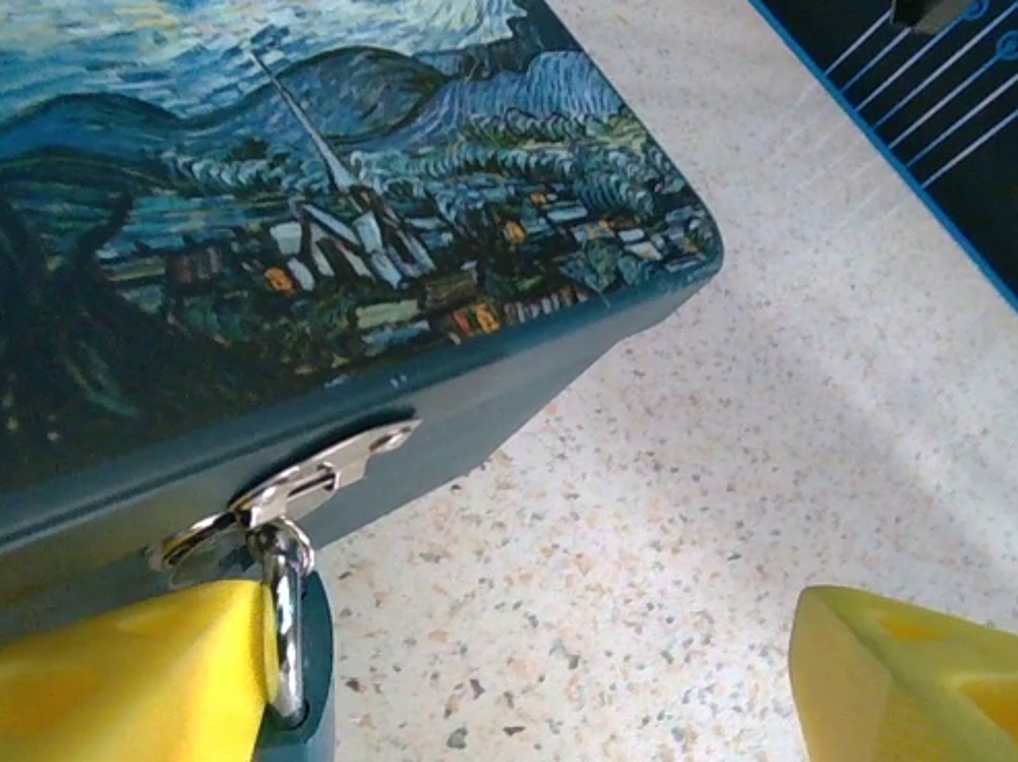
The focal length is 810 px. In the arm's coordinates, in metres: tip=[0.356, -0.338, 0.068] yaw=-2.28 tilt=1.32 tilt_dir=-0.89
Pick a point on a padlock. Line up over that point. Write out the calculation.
Padlock: pixel (298, 713)
Where the gripper would land: (331, 753)
Gap right in the image ≈ -0.019 m
Gap up in the image ≈ -0.008 m (measured in the arm's xy plane; from this camera angle, the point appears above the landing spot)
Image right, in the arm's axes = (cos(yaw), sin(yaw)) = (cos(-2.28), sin(-2.28)) = (-0.651, -0.759)
Image up, in the arm's axes = (-sin(yaw), cos(yaw)) = (0.759, -0.651)
Move = gap right × image right + gap up × image up = -0.019 × (-0.651, -0.759) + (-0.008) × (0.759, -0.651) = (0.006, 0.020) m
Target = tip + move = (0.356, -0.338) + (0.006, 0.020) = (0.362, -0.318) m
Distance to move = √(0.006² + 0.020²) = 0.021 m
Lined up already (within 0.02 m)? 0.021 ≥ 0.02, so no
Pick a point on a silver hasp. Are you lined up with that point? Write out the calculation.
Silver hasp: pixel (302, 478)
Where the gripper would land: (331, 753)
Gap right in the image ≈ -0.031 m
Gap up in the image ≈ 0.005 m
Image right, in the arm's axes = (cos(yaw), sin(yaw)) = (cos(-2.28), sin(-2.28)) = (-0.651, -0.759)
Image up, in the arm's axes = (-sin(yaw), cos(yaw)) = (0.759, -0.651)
Move = gap right × image right + gap up × image up = -0.031 × (-0.651, -0.759) + 0.005 × (0.759, -0.651) = (0.024, 0.020) m
Target = tip + move = (0.356, -0.338) + (0.024, 0.020) = (0.380, -0.318) m
Distance to move = √(0.024² + 0.020²) = 0.031 m
Lined up (within 0.02 m)? 0.031 ≥ 0.02, so no
